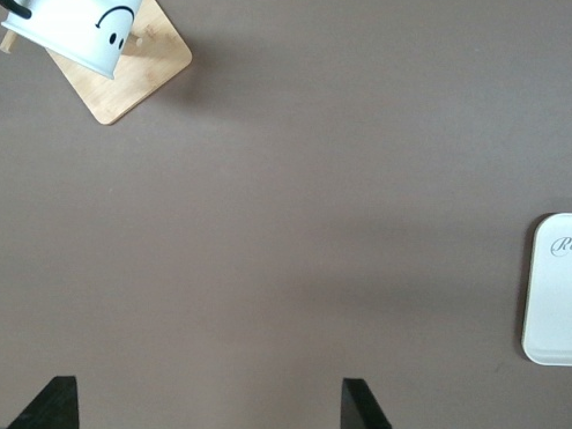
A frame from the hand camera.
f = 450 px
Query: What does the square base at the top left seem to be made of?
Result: Light-coloured wood
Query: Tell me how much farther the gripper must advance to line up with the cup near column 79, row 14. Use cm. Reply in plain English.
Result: Along where the gripper points, the separation between its tips and the cup near column 79, row 14 is 19.4 centimetres.
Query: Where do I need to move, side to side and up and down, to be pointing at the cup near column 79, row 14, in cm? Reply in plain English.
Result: To face the cup near column 79, row 14 head-on, the hand should translate 11.1 centimetres left and 21.3 centimetres up.
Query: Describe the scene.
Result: A plain grey-brown surface is seen from above, mostly empty. At the top left, a pale cup with a simple face hangs or rests by a light wooden stand with a square base. A white object with rounded corners is partly in view at the right edge, and two dark gripper fingertips show at the bottom.
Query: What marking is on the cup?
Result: It has a simple black face with two oval eyes and a curved mouth.
